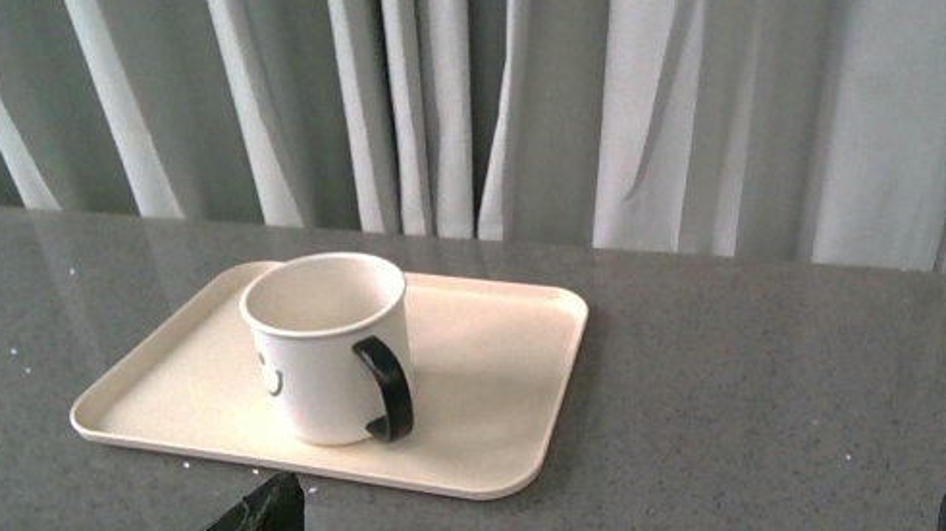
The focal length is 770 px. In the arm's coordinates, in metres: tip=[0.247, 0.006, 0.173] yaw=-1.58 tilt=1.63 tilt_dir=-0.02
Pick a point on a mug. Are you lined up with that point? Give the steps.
Mug: pixel (322, 343)
Going straight down, the gripper lands: below the picture
Gap right in the picture ≈ -0.139 m
Gap up in the picture ≈ 0.291 m
Picture right, in the arm's axes = (cos(yaw), sin(yaw)) = (cos(-1.58), sin(-1.58)) = (-0.009, -1.000)
Picture up, in the arm's axes = (-sin(yaw), cos(yaw)) = (1.000, -0.009)
Move = gap right × picture right + gap up × picture up = -0.139 × (-0.009, -1.000) + 0.291 × (1.000, -0.009) = (0.292, 0.136) m
New position = tip + move = (0.247, 0.006) + (0.292, 0.136) = (0.539, 0.142) m
Distance to move = √(0.292² + 0.136²) = 0.322 m
Lined up (within 0.02 m)? 0.322 ≥ 0.02, so no
